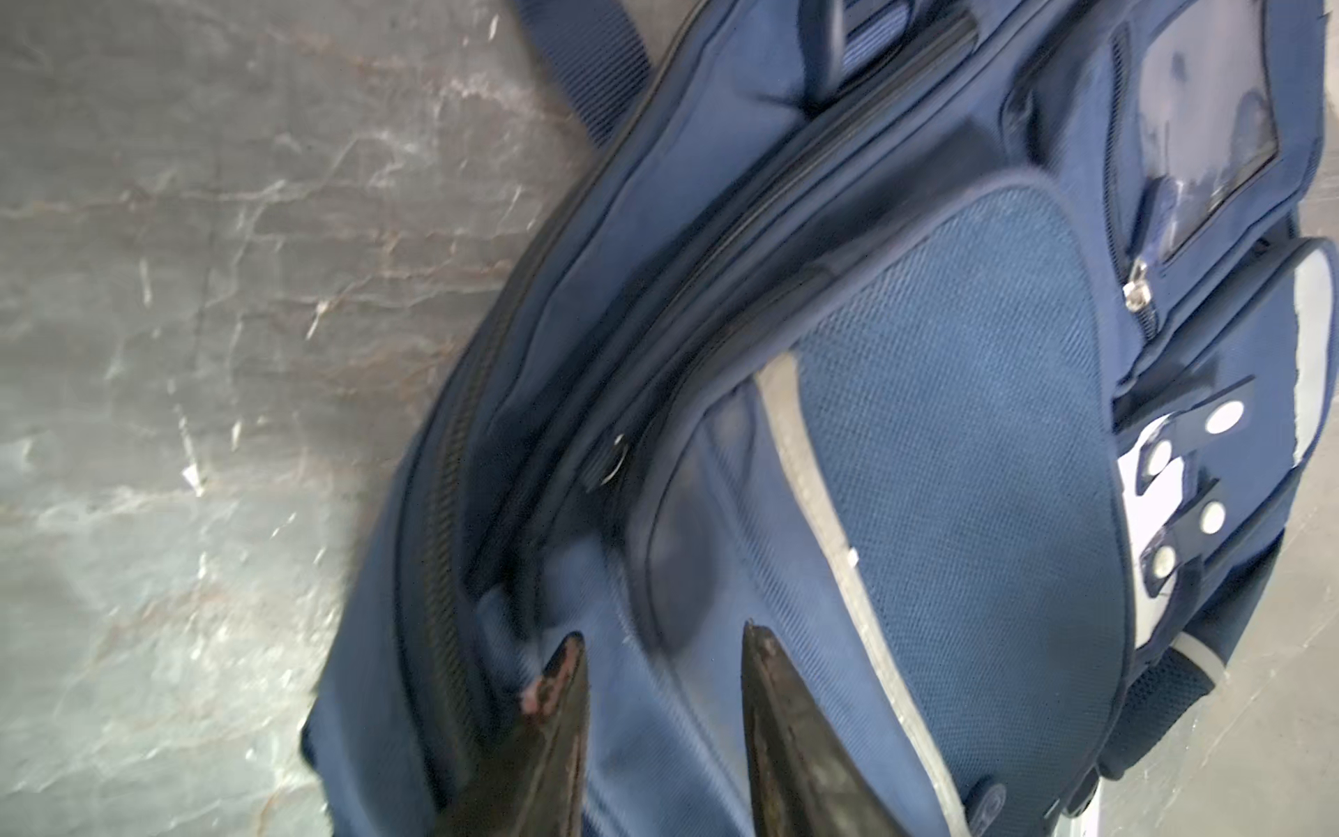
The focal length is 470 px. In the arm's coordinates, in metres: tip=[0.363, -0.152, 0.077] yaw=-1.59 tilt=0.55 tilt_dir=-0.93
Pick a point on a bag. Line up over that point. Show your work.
Bag: at (890, 381)
Going straight down, the gripper lands at: (574, 541)
Gap right in the picture: about 0.060 m
Gap up in the picture: about 0.052 m
Picture right, in the arm's axes = (cos(yaw), sin(yaw)) = (cos(-1.59), sin(-1.59)) = (-0.019, -1.000)
Picture up, in the arm's axes = (-sin(yaw), cos(yaw)) = (1.000, -0.019)
Move = gap right * picture right + gap up * picture up = 0.060 * (-0.019, -1.000) + 0.052 * (1.000, -0.019) = (0.051, -0.061) m
Target = tip + move = (0.363, -0.152) + (0.051, -0.061) = (0.414, -0.213) m
Length of the move = sqrt(0.051^2 + (-0.061)^2) = 0.080 m
Lined up to begin with (within 0.02 m)? 0.080 >= 0.02, so no
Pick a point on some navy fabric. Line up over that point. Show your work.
Navy fabric: at (583, 36)
Going straight down, the gripper lands at: (574, 541)
Gap right in the picture: about 0.003 m
Gap up in the picture: about 0.137 m
Picture right, in the arm's axes = (cos(yaw), sin(yaw)) = (cos(-1.59), sin(-1.59)) = (-0.019, -1.000)
Picture up, in the arm's axes = (-sin(yaw), cos(yaw)) = (1.000, -0.019)
Move = gap right * picture right + gap up * picture up = 0.003 * (-0.019, -1.000) + 0.137 * (1.000, -0.019) = (0.137, -0.006) m
Target = tip + move = (0.363, -0.152) + (0.137, -0.006) = (0.500, -0.158) m
Length of the move = sqrt(0.137^2 + (-0.006)^2) = 0.137 m
Lined up to begin with (within 0.02 m)? 0.137 >= 0.02, so no
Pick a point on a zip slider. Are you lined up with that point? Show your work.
Zip slider: at (1164, 190)
Going straight down, the gripper lands at: (574, 541)
Gap right in the picture: about 0.197 m
Gap up in the picture: about 0.109 m
Picture right, in the arm's axes = (cos(yaw), sin(yaw)) = (cos(-1.59), sin(-1.59)) = (-0.019, -1.000)
Picture up, in the arm's axes = (-sin(yaw), cos(yaw)) = (1.000, -0.019)
Move = gap right * picture right + gap up * picture up = 0.197 * (-0.019, -1.000) + 0.109 * (1.000, -0.019) = (0.105, -0.199) m
Target = tip + move = (0.363, -0.152) + (0.105, -0.199) = (0.468, -0.351) m
Length of the move = sqrt(0.105^2 + (-0.199)^2) = 0.225 m
Lined up (within 0.02 m)? 0.225 >= 0.02, so no
